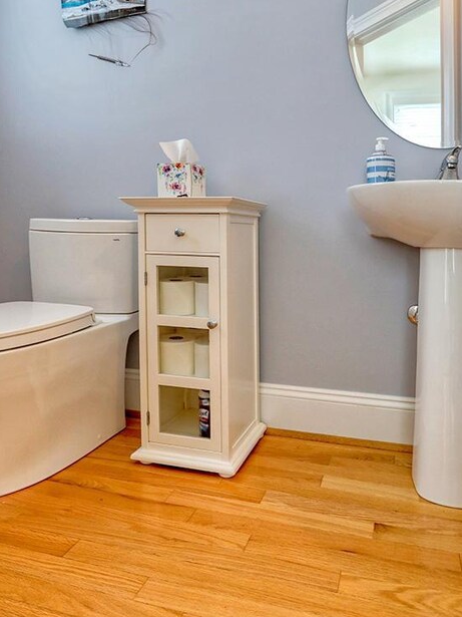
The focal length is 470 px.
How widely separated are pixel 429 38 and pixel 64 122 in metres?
1.37

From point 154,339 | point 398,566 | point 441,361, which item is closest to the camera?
point 398,566

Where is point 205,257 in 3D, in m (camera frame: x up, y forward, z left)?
(0.15, 1.35, 0.07)

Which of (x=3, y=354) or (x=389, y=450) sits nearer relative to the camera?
(x=3, y=354)

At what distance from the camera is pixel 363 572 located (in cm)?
100

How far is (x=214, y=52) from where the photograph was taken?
161 centimetres

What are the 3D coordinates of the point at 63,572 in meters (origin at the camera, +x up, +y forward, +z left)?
(-0.55, 1.04, 0.35)

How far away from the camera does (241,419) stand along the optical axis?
4.94 ft

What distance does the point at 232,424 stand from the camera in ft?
4.68

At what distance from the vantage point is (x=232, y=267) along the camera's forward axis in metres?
1.38

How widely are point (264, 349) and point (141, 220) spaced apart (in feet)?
2.02

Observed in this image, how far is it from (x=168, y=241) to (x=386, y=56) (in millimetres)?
888

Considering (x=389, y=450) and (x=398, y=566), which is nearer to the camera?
(x=398, y=566)

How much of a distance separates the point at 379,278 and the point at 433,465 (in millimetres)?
578

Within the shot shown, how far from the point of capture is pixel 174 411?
1532 millimetres

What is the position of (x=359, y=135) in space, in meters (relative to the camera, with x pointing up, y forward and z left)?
(0.55, 1.47, -0.41)

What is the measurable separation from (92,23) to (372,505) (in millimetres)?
1921

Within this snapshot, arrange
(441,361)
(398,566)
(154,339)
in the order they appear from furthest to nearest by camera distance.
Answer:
(154,339) > (441,361) > (398,566)

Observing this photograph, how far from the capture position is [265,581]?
38.9 inches

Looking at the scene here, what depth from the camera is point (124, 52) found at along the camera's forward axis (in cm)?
175

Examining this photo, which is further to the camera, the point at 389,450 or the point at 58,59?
the point at 58,59

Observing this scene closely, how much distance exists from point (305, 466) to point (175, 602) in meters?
0.61

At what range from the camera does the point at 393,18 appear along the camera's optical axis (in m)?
1.39
